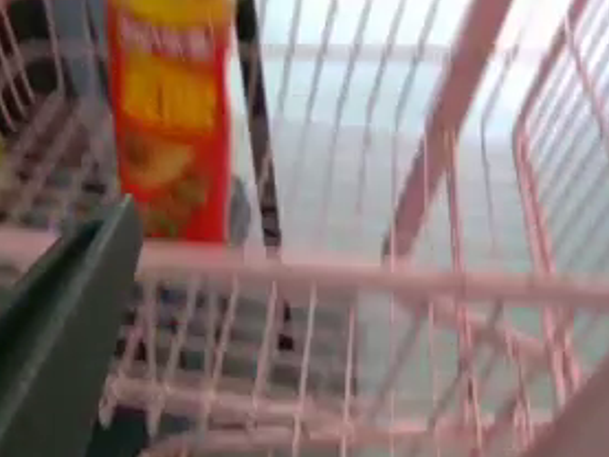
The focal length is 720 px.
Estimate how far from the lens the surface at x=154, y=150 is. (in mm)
about 352 millimeters

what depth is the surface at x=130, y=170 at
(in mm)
about 367 millimeters

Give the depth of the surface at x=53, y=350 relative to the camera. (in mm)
about 90 millimeters

